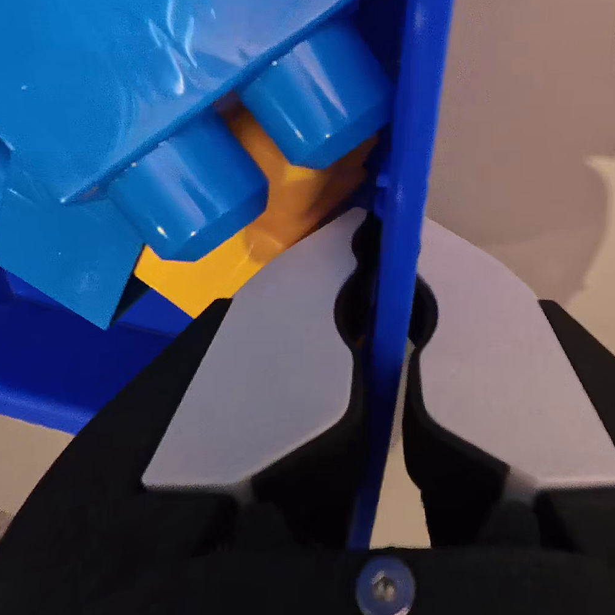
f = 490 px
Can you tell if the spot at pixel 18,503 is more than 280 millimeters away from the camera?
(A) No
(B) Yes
B

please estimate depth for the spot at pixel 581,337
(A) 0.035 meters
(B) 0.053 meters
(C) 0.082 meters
C

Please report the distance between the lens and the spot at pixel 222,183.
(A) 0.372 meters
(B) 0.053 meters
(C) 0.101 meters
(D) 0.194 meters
C

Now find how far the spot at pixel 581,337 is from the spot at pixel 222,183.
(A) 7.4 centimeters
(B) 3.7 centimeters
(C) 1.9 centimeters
A

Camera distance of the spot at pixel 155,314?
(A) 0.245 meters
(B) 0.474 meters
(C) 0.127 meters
A

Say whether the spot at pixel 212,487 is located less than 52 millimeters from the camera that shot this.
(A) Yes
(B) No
B

